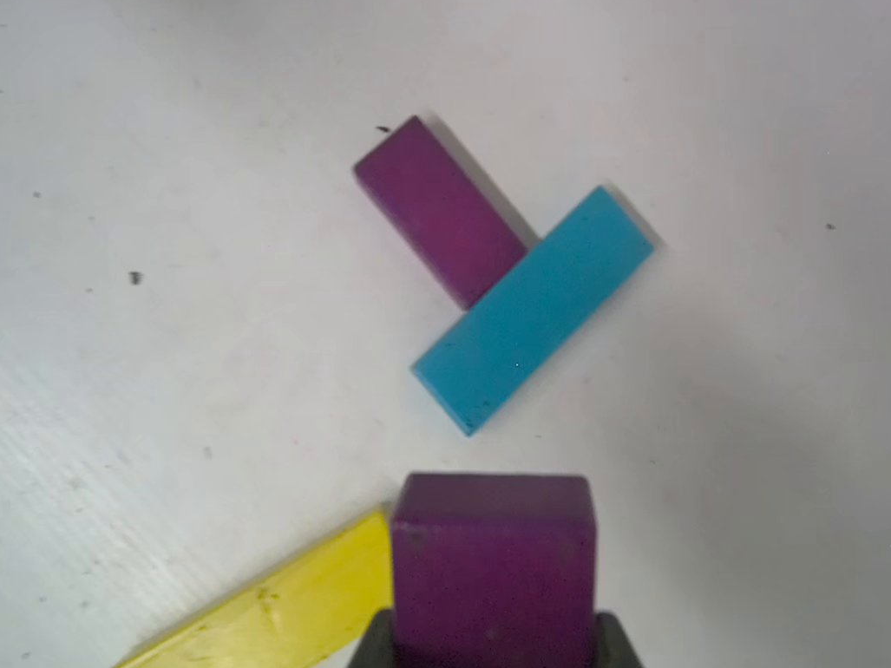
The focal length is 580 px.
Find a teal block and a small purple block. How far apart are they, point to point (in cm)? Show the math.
Teal block: at (566, 277), depth ≈ 20.3 cm
Small purple block: at (410, 175), depth ≈ 20.0 cm
Difference in the image plane ≈ 6.3 cm
Depth difference = 20.3 - 20.0 = 0.3 cm
Straight-line distance = sqrt(difference in the image plane^2 + depth difference^2) = sqrt(6.3^2 + 0.3^2) = 6.3 cm
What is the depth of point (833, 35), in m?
0.25
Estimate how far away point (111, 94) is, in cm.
20.5
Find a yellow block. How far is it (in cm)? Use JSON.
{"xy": [295, 616], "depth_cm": 18.0}
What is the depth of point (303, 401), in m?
0.20
